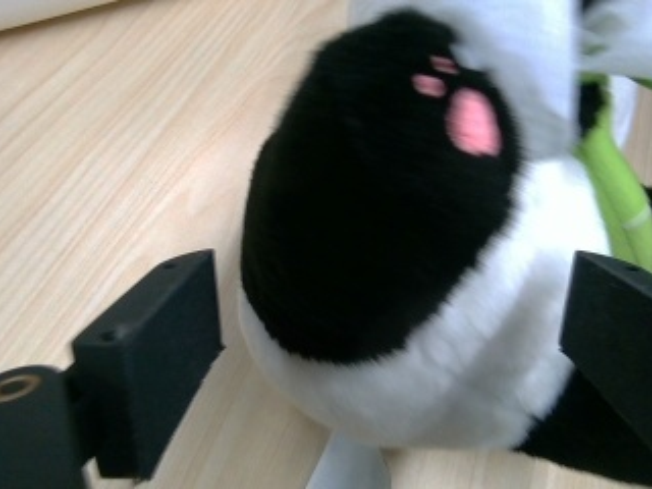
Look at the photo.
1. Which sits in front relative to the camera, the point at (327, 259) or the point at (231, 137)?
The point at (327, 259)
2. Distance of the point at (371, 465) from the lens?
17.9 cm
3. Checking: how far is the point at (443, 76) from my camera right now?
10.1 cm
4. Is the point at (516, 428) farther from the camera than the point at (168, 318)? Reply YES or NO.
YES
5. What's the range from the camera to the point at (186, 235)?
22.2 cm
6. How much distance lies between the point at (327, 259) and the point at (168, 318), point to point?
4.5 cm
